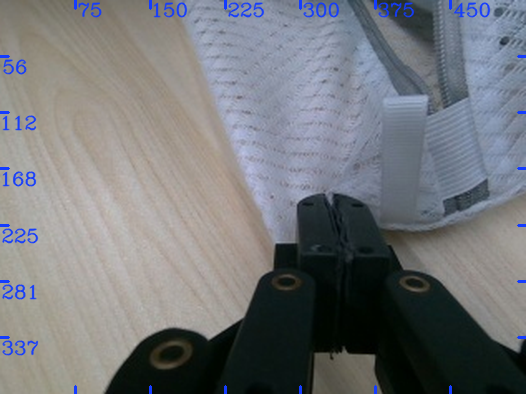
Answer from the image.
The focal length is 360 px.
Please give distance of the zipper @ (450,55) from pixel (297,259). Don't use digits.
Eight centimetres
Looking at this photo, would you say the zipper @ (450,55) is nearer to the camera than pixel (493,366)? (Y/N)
N
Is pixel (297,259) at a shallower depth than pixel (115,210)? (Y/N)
Y
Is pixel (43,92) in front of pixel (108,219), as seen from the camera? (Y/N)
N
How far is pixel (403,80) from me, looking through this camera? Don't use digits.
Eleven centimetres
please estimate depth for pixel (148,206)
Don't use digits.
Thirteen centimetres
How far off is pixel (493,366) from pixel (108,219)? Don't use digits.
Twelve centimetres
